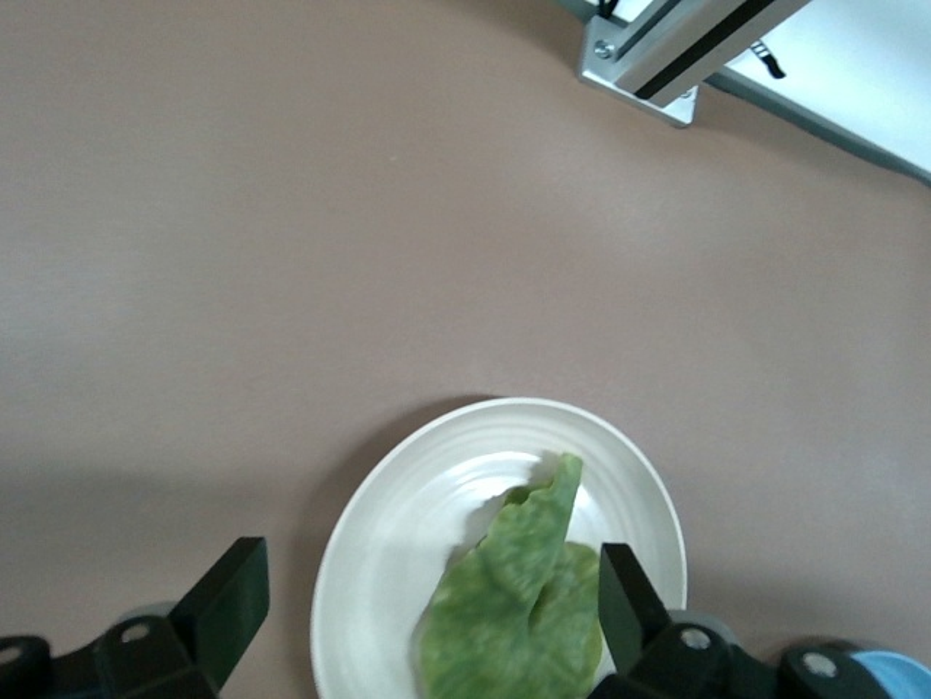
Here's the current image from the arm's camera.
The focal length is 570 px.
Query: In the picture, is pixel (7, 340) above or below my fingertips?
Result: In the picture, pixel (7, 340) is above the fingertips.
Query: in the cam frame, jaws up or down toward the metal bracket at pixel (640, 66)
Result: Go up.
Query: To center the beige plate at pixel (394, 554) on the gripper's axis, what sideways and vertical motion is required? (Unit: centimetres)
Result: It's 2.6 cm to the left and 4.3 cm down.
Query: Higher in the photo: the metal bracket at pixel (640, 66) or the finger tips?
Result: In the photo, the metal bracket at pixel (640, 66) appears higher than the finger tips.
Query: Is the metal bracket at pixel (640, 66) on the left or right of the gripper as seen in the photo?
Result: Right, I think.
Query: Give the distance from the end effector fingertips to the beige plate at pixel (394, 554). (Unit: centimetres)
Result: 11.6 cm from the fingertips.
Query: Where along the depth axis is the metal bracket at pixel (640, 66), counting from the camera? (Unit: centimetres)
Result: Roughly 31.6 cm.
